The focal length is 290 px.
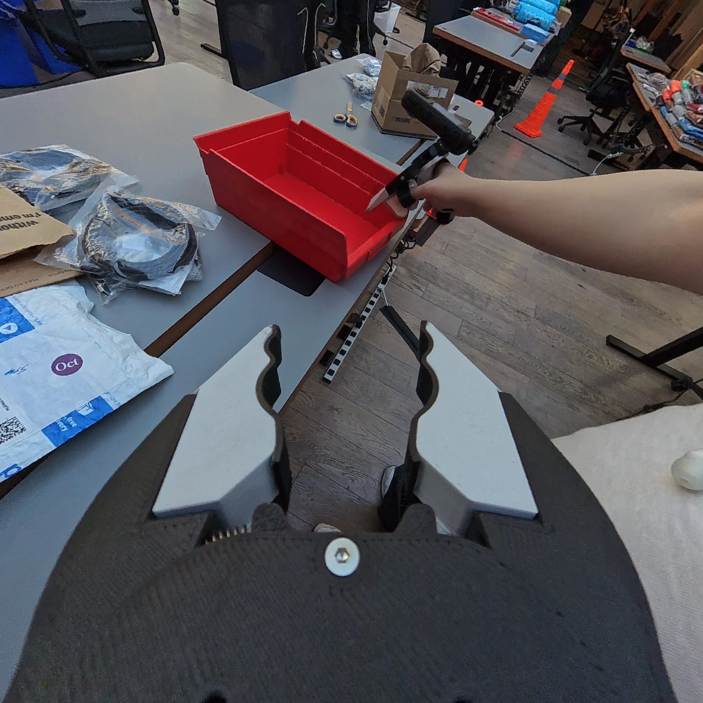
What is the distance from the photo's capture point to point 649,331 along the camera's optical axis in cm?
208.4

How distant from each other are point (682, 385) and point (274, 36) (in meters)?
2.788

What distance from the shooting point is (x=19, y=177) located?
42.9 centimetres

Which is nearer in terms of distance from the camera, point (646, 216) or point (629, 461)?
point (629, 461)

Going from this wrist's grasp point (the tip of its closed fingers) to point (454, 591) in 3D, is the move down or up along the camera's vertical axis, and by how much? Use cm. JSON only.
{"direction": "down", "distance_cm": 5.2}

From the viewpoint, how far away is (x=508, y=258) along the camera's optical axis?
220.0 cm

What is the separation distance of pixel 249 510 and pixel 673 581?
0.693 feet

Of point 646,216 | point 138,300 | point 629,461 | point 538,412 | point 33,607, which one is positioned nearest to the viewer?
point 629,461

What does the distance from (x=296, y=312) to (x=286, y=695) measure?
16.41 inches

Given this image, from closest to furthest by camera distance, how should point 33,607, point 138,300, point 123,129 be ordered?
point 33,607
point 138,300
point 123,129

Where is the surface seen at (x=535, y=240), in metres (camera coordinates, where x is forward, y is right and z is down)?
(0.388, 0.243, -0.147)

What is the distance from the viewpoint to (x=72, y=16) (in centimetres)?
141.6

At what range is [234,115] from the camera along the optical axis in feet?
2.297

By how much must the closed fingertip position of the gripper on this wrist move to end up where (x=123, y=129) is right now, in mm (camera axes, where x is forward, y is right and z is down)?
(420, -441, -417)

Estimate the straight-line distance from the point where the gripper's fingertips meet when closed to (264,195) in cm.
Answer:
37.0

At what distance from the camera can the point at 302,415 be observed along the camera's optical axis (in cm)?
124.4

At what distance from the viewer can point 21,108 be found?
0.538 meters

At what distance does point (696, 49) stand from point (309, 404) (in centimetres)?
871.2

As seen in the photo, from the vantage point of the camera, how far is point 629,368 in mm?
1839

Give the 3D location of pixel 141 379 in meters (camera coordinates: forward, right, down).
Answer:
(0.318, -0.226, 0.030)

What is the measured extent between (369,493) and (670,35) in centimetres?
872.9

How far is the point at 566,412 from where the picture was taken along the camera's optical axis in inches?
61.09

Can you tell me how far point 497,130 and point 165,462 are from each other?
4.876 meters

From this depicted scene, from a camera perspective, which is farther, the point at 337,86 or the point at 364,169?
the point at 337,86

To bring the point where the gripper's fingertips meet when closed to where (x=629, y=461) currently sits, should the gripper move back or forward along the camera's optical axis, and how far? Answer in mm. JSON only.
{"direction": "forward", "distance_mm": 47}

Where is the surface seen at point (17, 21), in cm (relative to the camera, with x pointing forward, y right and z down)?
(198.2, -224.2, -221.5)

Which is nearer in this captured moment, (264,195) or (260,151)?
(264,195)
